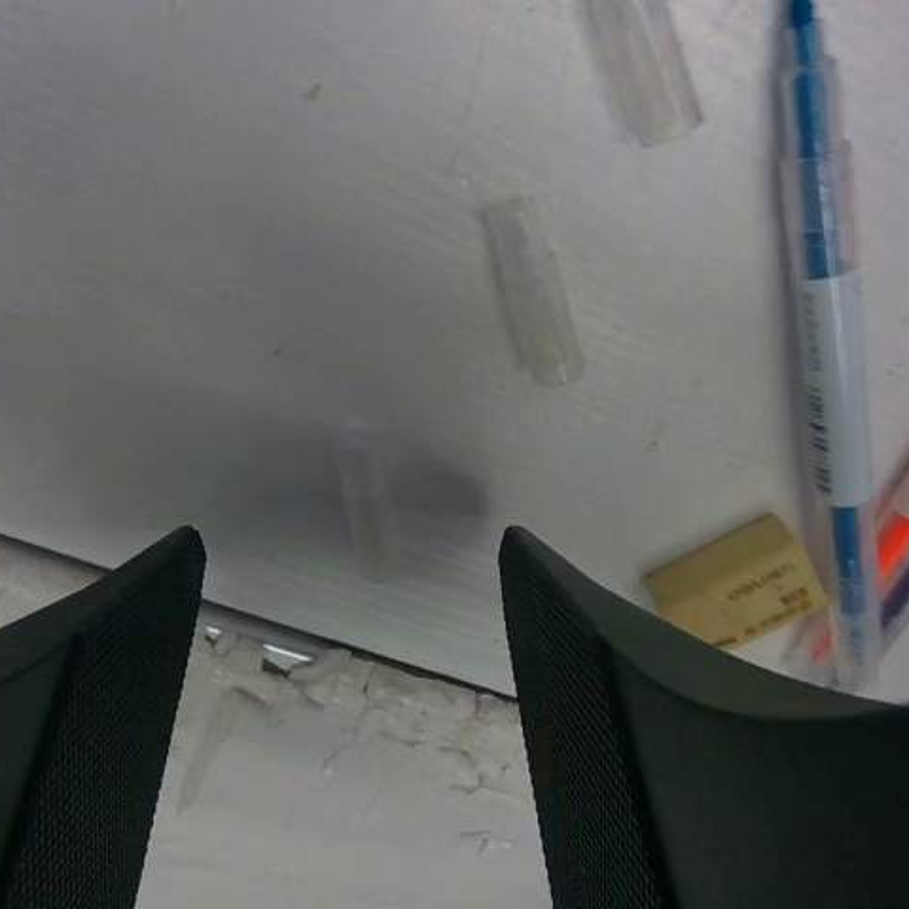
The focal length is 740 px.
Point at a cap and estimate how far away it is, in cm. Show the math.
Pixel: (637, 29)
Edge pixels: (610, 76), (683, 55)
Apparent span = √((683 − 610)² + (76 − 55)²) = 76 px
Real span ≈ 1.2 cm
Distance from the camera = focal length × real span / apparent span = 740 × 1.2 / 76 = 11.7 cm
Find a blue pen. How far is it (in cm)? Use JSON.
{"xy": [817, 188], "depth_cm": 12.2}
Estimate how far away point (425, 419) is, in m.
0.15
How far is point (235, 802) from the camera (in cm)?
19.6
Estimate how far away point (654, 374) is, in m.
0.14
